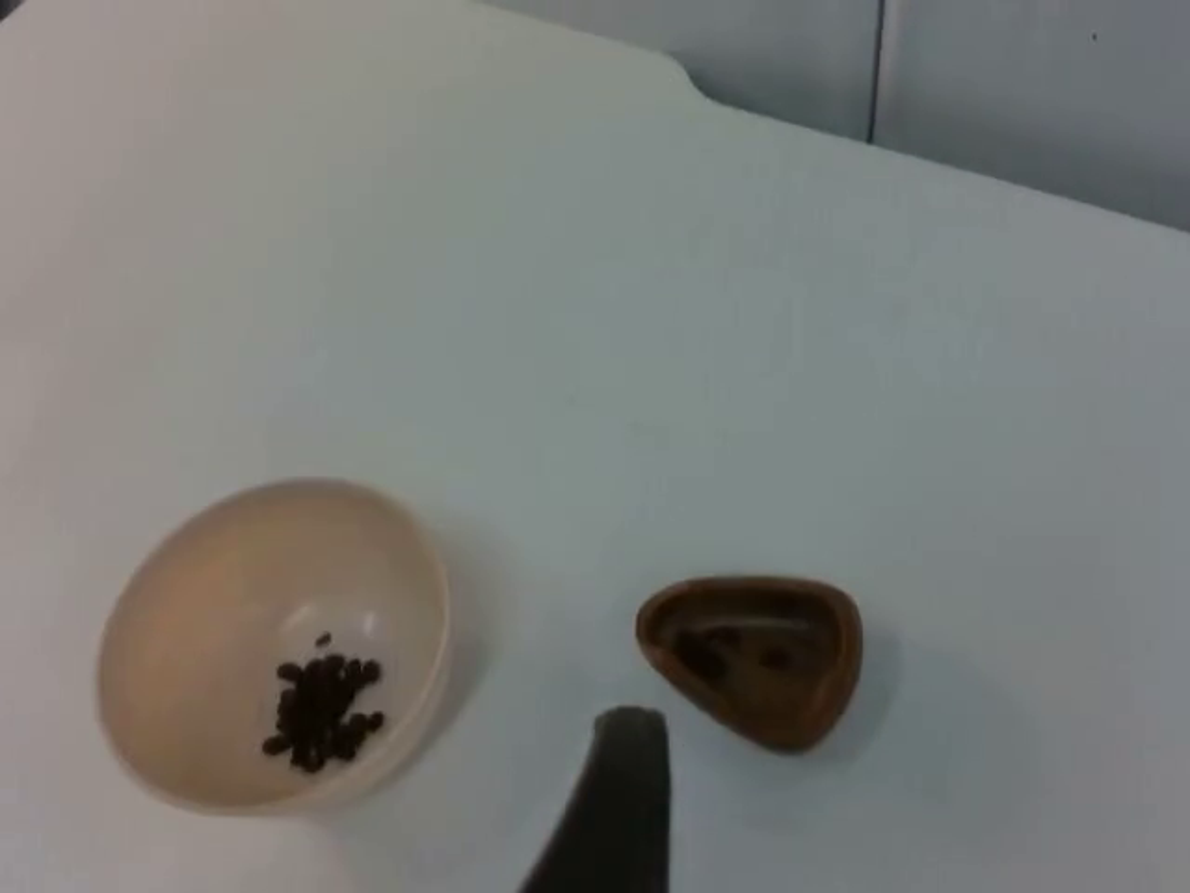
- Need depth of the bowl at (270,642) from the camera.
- 517 mm
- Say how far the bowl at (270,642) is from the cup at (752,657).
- 217 mm
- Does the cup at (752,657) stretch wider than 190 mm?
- no
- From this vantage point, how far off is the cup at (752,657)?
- 472 mm
